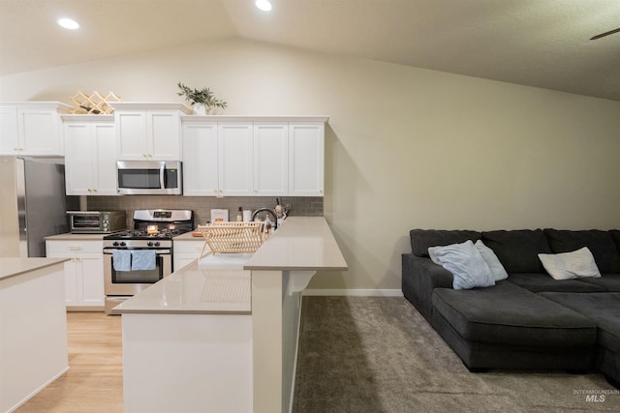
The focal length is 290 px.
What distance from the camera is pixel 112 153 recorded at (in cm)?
356

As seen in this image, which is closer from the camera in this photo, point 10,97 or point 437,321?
point 437,321

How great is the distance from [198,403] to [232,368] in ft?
0.80

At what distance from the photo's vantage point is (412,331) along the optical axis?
9.66ft

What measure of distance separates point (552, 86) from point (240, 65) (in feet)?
12.9

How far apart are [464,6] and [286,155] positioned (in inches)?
85.8

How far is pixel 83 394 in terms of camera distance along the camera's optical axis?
6.77 feet

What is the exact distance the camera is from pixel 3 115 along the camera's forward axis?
3.45 metres

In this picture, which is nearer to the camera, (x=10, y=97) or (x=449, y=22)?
(x=449, y=22)

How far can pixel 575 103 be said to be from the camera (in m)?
3.78

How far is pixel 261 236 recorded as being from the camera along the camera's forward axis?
2025mm

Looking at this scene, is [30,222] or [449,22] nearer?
[449,22]

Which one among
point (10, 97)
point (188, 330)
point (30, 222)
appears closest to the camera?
point (188, 330)

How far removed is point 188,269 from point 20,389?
4.51ft

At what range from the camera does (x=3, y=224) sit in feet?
10.1

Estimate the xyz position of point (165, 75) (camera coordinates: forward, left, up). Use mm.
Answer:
(3824, 1889, 1706)

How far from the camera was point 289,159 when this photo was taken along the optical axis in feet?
11.6

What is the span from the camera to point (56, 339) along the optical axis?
2219mm

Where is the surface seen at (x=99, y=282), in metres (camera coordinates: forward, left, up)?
(3.38, 2.43, -0.88)

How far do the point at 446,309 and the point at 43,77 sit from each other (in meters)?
5.43

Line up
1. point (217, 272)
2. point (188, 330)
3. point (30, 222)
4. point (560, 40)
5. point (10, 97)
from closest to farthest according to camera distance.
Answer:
point (188, 330) → point (217, 272) → point (560, 40) → point (30, 222) → point (10, 97)

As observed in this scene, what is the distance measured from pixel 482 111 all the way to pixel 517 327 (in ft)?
9.03

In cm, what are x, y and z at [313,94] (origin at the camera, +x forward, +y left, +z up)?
(380, -4, 146)
